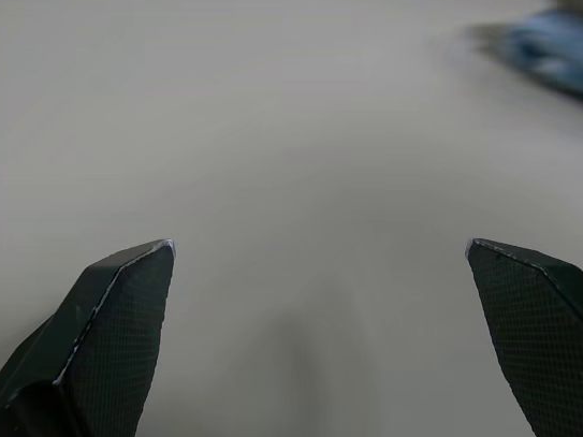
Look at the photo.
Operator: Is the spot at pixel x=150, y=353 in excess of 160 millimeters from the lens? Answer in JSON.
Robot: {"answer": false}
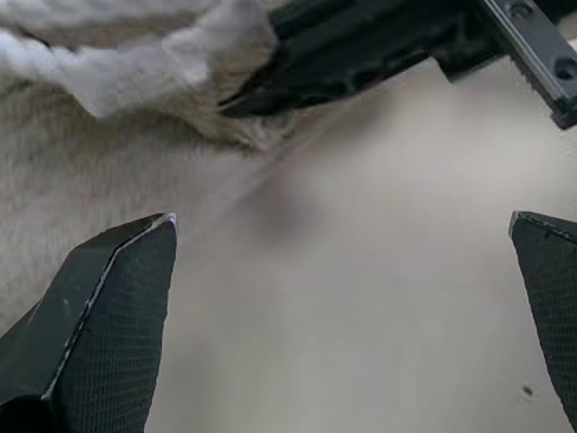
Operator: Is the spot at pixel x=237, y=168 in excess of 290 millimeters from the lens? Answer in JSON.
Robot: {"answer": false}
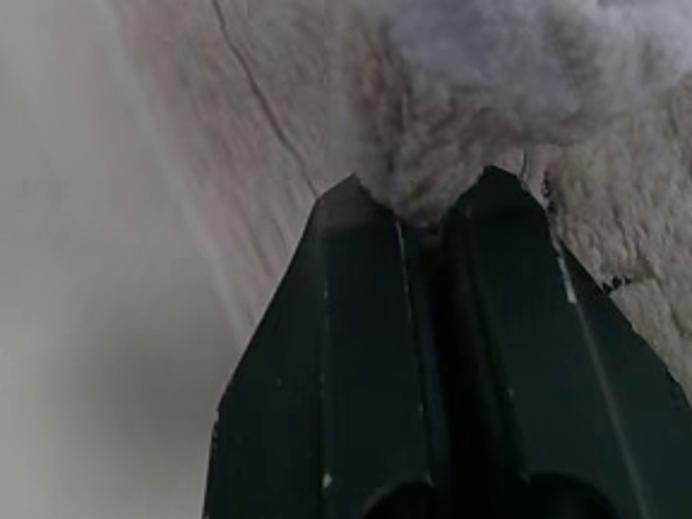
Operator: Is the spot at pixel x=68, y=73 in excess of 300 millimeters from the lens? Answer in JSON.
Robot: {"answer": false}
